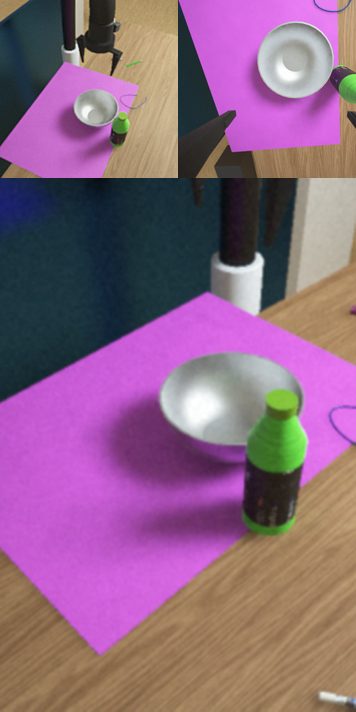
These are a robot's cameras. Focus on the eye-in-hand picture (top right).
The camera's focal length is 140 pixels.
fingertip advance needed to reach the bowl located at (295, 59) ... 10.9 inches
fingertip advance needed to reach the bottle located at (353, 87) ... 5.5 inches
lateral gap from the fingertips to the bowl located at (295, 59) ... Right 0.5 inches
